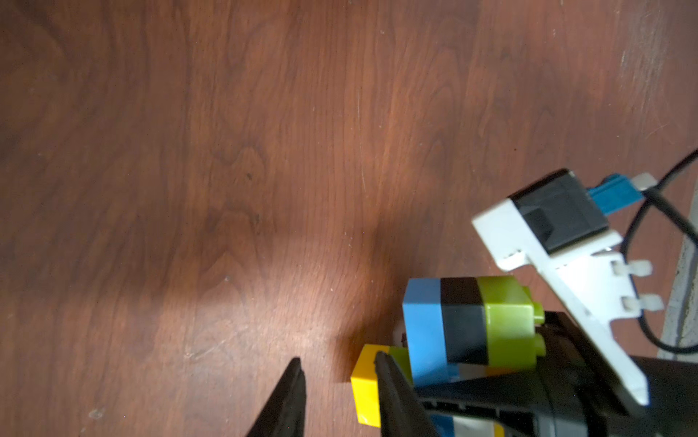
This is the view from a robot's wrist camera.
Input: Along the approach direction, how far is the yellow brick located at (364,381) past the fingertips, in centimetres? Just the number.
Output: 2.3
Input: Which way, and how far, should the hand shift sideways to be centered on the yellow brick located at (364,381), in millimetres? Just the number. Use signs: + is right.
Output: +10
